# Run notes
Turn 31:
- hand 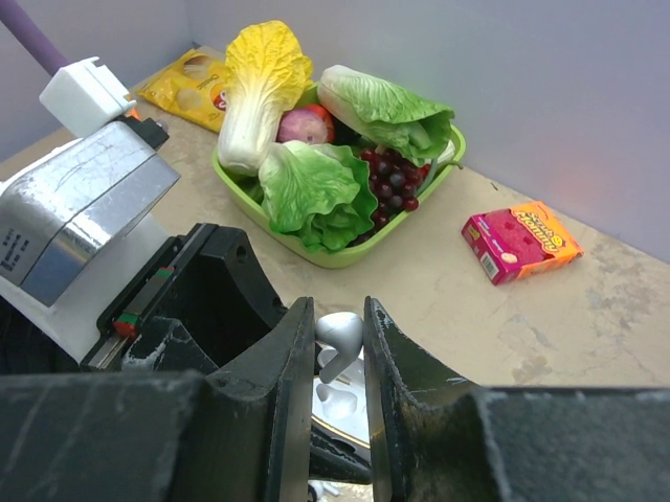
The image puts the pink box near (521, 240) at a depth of 608 mm.
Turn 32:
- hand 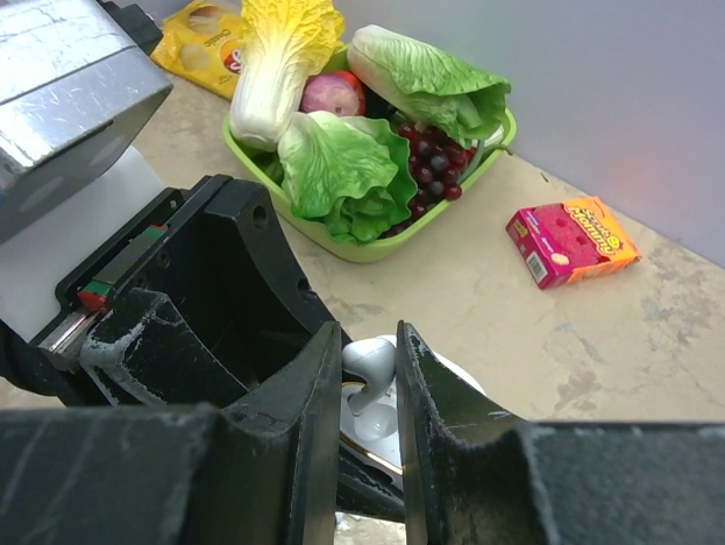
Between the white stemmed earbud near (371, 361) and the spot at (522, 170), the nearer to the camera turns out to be the white stemmed earbud near (371, 361).
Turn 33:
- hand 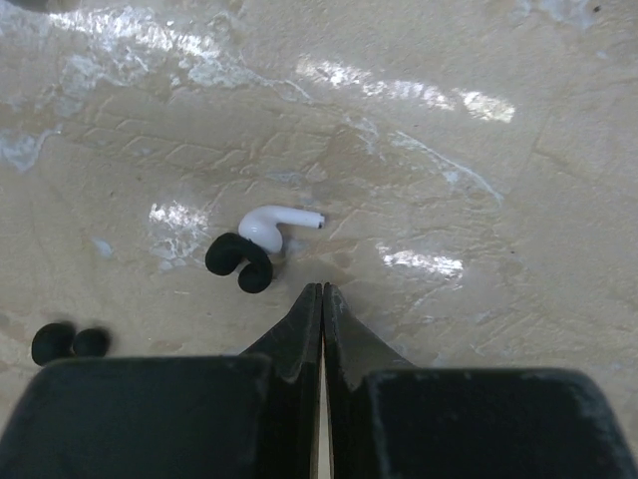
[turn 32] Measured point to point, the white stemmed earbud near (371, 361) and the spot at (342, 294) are 417 mm apart.
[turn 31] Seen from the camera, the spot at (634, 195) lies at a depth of 628 mm.
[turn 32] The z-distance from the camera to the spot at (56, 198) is 104 mm.
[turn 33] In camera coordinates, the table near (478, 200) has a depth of 152 mm.
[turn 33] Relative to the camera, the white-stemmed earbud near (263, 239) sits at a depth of 145 mm.
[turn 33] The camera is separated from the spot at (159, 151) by 147 mm.
